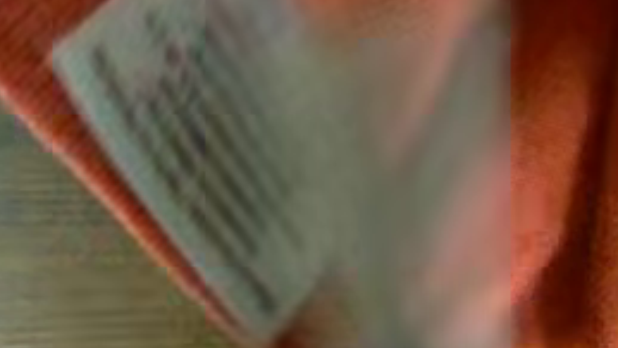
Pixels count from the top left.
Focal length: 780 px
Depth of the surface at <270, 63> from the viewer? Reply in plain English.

Close to 73 mm.

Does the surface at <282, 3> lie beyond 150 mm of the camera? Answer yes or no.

No.

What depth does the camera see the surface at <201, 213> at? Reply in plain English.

75 mm, roughly.

